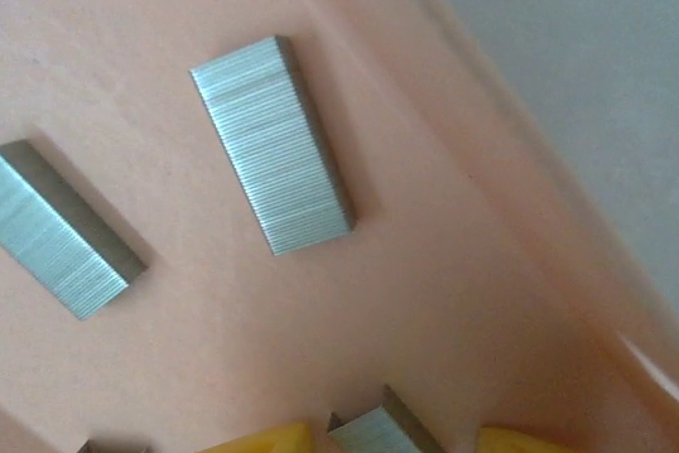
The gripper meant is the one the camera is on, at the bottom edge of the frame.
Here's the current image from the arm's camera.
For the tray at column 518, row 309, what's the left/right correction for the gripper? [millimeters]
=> Right 19 mm
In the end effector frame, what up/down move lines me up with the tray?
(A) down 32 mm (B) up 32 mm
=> B
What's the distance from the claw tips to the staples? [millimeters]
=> 7 mm
